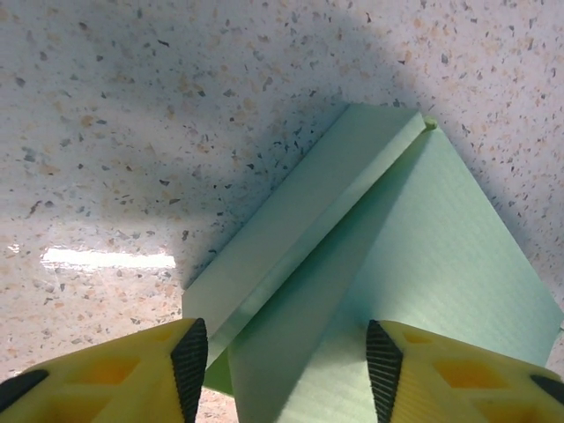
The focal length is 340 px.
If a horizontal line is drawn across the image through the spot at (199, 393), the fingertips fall above it.
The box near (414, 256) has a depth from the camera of 101 millimetres.
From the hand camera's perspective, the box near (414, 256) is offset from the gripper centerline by 15 millimetres up.
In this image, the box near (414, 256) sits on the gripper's right.
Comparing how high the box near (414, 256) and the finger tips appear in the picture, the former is higher.
